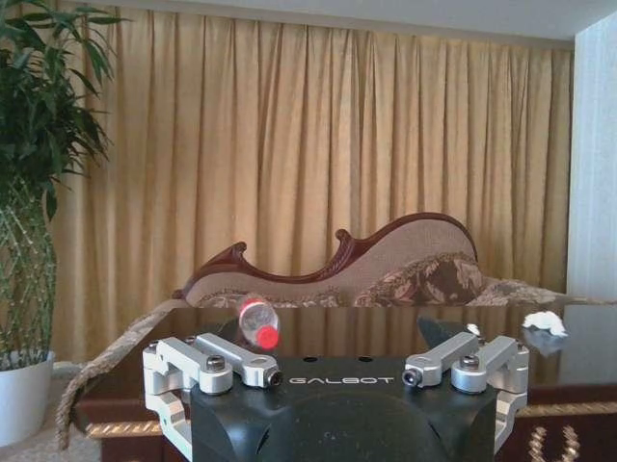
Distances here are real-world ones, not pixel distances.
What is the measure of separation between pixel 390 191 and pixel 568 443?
7.527ft

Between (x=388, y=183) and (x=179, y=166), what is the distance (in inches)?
56.11

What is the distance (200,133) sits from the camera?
8.136 feet

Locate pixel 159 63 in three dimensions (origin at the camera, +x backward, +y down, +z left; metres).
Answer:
(-2.421, -1.112, 0.969)

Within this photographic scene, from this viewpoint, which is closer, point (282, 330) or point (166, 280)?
point (282, 330)

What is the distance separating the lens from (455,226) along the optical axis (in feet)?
7.135

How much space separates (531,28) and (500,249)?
1477 mm

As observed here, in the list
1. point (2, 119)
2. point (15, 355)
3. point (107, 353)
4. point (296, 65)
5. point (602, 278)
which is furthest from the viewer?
point (296, 65)

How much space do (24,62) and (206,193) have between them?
1151 millimetres

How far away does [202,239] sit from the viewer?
2.521m

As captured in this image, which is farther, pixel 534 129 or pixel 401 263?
pixel 534 129

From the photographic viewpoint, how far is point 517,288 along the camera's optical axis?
1.778 meters

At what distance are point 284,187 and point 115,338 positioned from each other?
4.739 ft

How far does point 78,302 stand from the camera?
2.365m

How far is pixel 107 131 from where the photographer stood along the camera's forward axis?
2.372m

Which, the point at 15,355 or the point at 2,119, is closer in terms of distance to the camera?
the point at 2,119

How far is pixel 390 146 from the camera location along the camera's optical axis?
268.8 cm

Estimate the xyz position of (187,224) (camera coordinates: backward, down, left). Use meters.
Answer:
(-2.485, -0.073, 0.805)

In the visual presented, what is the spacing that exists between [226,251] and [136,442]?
1.593 m

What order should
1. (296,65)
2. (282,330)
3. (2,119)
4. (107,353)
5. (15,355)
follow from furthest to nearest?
1. (296,65)
2. (15,355)
3. (2,119)
4. (107,353)
5. (282,330)

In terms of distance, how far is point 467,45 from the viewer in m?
2.756

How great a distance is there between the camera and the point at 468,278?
1.893 meters

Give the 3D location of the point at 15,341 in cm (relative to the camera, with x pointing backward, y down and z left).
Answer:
(-178.7, 50.2, 139.9)
